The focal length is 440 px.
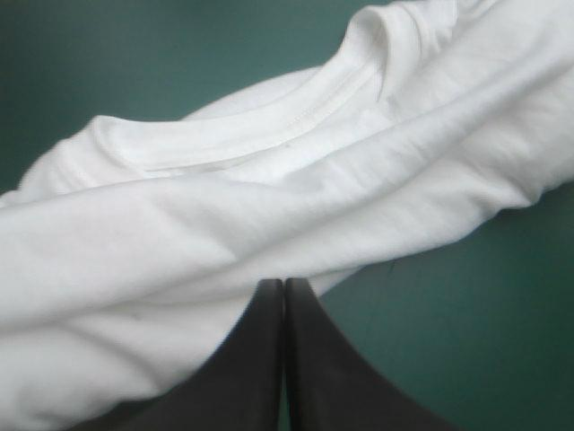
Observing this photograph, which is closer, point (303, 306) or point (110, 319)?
point (303, 306)

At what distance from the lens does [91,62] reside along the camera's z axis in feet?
0.77

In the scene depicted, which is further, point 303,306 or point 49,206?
point 49,206

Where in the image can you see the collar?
(296, 118)

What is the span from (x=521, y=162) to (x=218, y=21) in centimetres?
17.6

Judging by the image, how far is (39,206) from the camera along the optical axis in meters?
0.19

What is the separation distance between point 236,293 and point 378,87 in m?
0.14

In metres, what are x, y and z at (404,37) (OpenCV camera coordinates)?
(0.070, -0.090, 0.258)

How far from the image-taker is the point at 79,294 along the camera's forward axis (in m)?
0.19

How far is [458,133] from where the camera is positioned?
0.22 m

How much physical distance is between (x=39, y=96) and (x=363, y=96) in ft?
0.56

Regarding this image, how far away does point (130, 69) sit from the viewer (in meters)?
0.24

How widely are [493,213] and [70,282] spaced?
0.670ft

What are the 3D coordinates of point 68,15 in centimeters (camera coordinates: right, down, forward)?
(-11.6, -9.6, 24.1)

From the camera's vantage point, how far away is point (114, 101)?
231 mm

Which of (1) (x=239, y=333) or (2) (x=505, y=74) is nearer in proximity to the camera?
(1) (x=239, y=333)

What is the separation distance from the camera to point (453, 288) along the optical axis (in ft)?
0.74

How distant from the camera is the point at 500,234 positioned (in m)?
0.24
